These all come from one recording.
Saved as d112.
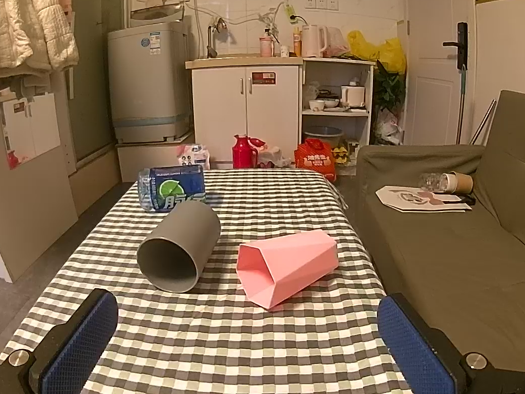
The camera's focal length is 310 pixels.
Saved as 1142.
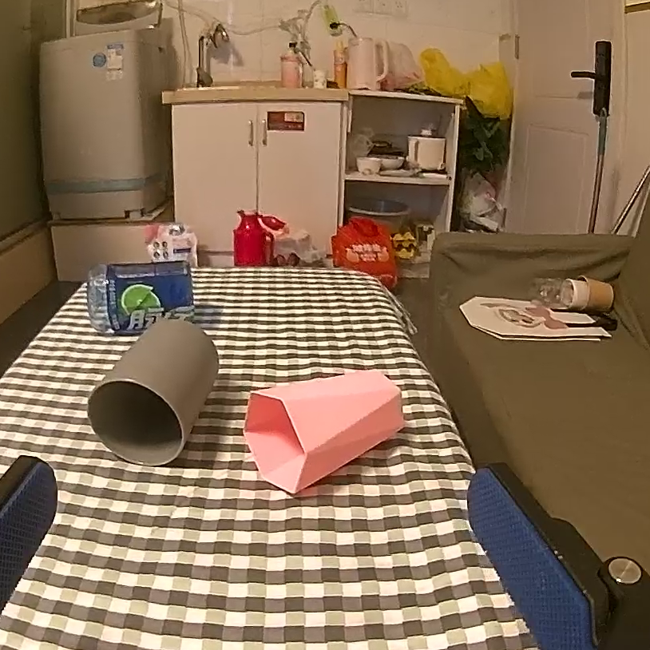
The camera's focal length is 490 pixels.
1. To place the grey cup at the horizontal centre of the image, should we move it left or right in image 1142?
right
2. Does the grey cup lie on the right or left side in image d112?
left
